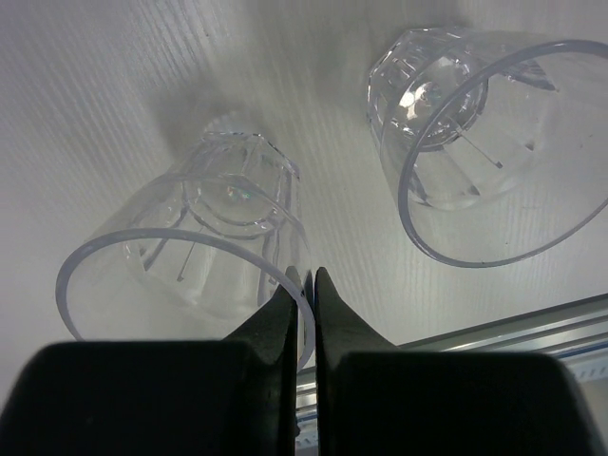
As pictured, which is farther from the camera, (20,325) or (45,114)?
(20,325)

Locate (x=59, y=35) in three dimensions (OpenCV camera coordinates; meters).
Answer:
(-0.108, -0.084, 0.159)

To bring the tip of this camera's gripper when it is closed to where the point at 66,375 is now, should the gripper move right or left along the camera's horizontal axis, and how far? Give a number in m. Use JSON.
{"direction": "left", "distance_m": 0.020}

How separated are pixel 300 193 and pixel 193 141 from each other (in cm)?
6.7

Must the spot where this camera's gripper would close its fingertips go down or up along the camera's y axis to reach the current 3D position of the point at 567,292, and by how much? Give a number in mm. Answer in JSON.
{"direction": "down", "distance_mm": 34}

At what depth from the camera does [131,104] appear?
18.0cm

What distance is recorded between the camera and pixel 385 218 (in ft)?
0.790

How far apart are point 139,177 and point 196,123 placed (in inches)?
1.81

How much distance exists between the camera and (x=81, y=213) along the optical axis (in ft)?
0.698

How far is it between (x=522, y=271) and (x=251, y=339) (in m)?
0.275

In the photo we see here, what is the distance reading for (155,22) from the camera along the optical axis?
160 millimetres

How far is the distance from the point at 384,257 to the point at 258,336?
0.192 metres

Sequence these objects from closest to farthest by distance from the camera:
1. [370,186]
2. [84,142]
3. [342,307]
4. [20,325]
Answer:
1. [342,307]
2. [84,142]
3. [370,186]
4. [20,325]

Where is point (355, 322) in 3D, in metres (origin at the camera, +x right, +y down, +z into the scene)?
(0.011, 0.023, 0.091)

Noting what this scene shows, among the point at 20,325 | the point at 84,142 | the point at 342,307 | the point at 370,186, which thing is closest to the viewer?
the point at 342,307

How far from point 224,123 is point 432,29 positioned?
111 mm

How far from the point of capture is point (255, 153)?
192 mm

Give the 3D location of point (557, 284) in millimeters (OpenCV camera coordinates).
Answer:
(205, 45, 304)

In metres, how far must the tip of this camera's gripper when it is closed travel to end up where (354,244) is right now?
0.108

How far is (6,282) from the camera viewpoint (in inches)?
9.33

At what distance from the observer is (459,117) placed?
204 millimetres

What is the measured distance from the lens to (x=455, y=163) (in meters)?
0.222

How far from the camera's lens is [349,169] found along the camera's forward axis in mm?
216

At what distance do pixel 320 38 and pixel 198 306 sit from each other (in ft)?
0.444

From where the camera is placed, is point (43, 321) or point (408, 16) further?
point (43, 321)

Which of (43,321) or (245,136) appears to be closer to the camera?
(245,136)

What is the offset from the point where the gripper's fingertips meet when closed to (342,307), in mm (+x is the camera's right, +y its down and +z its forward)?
(11, 3, -47)
